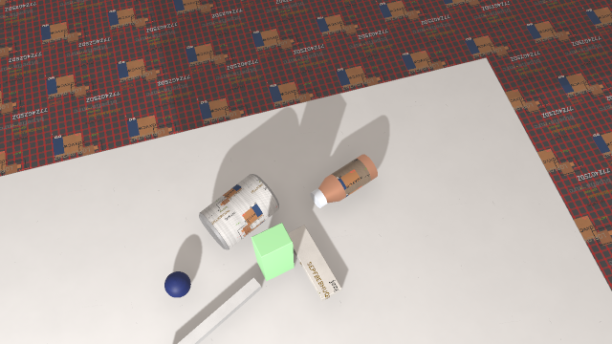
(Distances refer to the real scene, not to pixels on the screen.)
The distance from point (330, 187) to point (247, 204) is 139 mm.
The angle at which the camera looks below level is 64 degrees.
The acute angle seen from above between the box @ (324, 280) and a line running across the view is 61 degrees.
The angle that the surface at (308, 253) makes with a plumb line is 90 degrees.
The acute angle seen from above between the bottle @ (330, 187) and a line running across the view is 35 degrees.
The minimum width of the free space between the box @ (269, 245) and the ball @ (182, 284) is 106 mm.
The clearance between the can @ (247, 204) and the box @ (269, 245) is 37 mm.
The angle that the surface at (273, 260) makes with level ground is 90 degrees.
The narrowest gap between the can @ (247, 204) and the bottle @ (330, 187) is 57 mm.
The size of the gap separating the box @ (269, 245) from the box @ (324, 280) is 11 mm.
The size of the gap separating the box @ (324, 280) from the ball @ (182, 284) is 163 mm.
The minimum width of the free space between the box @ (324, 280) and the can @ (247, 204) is 38 mm.
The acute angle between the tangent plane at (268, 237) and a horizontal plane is 0 degrees.
